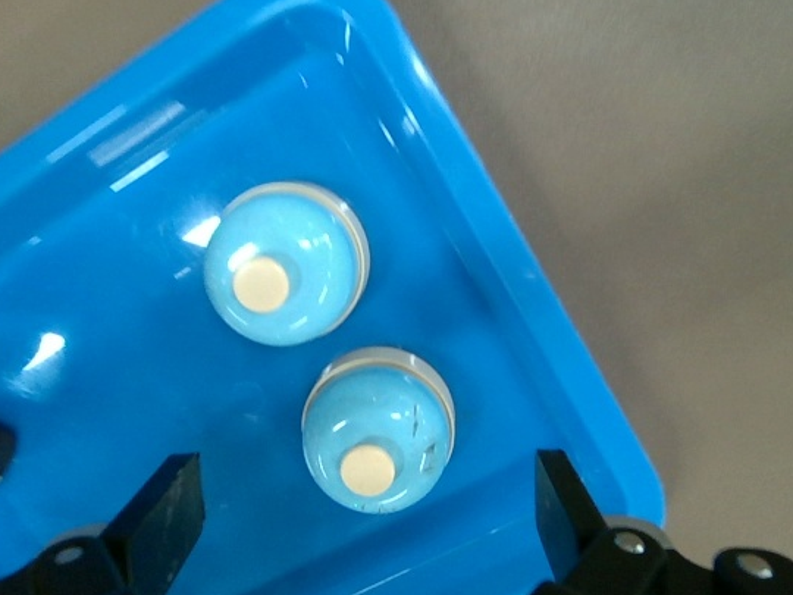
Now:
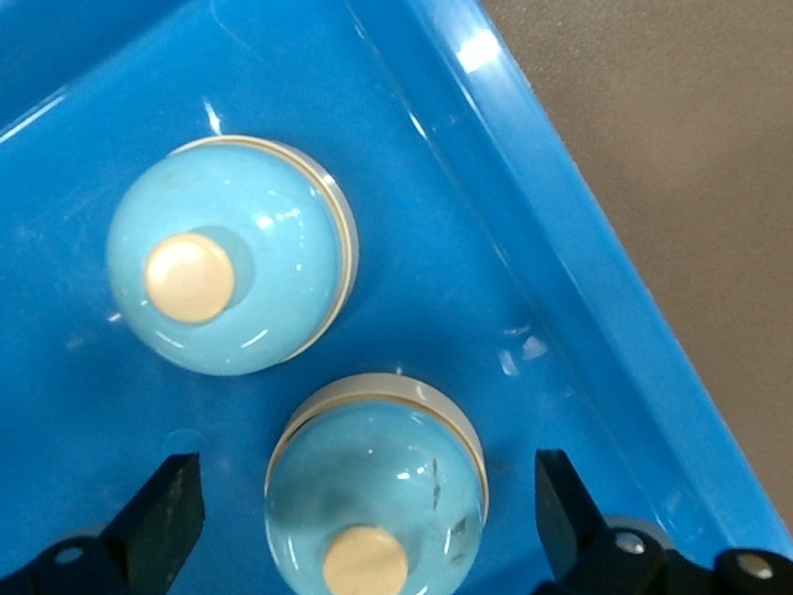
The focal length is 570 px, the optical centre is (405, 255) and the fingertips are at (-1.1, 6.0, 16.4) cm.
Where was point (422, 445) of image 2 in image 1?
[408, 396]
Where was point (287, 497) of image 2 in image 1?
[317, 427]
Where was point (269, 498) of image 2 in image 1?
[305, 428]
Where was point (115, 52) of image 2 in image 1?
[204, 123]
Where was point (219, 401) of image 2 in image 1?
[273, 363]
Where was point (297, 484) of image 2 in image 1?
[324, 418]
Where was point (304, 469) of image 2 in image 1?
[329, 409]
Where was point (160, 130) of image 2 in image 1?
[235, 175]
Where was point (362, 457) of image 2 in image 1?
[368, 402]
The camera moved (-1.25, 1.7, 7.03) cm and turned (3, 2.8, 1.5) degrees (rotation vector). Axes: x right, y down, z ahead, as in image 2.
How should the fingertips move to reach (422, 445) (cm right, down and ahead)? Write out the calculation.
Match in image 1: (408, 396)
Lens distortion: small
With the camera's turn undone = (408, 396) rotated by (-3, -2.8, -1.5) degrees = (384, 428)
Shift in x = 384 - 422 = -38 px
Pixels from centre = 384 - 405 = -21 px
Depth = (focal length × move right - pixels from centre × move ahead) / shift = (570 × (-1.25) - (-21) × 7.03) / (-38) = (-712.5 - (-147.63)) / (-38) = -564.87 / (-38) = 14.9 cm
Right of the camera = (x - centre x) × depth / focal length = (422 - 405) × 14.9 / 570 = 0.4 cm
Down from the camera = (y - centre y) × depth / focal length = (445 - 255) × 14.9 / 570 = 5.0 cm
From the fingertips = (right, down, depth) - fingertips = (0.4, 5.0, 14.9) - (-1.1, 6.0, 16.4) = (1.5, -1.0, -1.5) cm
Between the fingers? maybe
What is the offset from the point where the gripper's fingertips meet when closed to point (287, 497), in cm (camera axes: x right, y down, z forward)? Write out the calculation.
Match in image 1: (317, 427)
Lens distortion: small
With the camera's turn undone = (317, 427) rotated by (-3, -2.8, -1.5) degrees = (291, 464)
Shift in y = 464 - 497 = -33 px
Pixels from centre = 464 - 255 = 209 px
Depth = (focal length × move down - pixels from centre × move ahead) / shift = (570 × 1.7 - 209 × 7.03) / (-33) = (969 - 1469.27) / (-33) = -500.27 / (-33) = 15.2 cm
Right of the camera = (x - centre x) × depth / focal length = (287 - 405) × 15.2 / 570 = -3.1 cm
Down from the camera = (y - centre y) × depth / focal length = (497 - 255) × 15.2 / 570 = 6.5 cm
From the fingertips = (right, down, depth) - fingertips = (-3.1, 6.5, 15.2) - (-1.1, 6.0, 16.4) = (-2.0, 0.5, -1.2) cm
Between the fingers? maybe
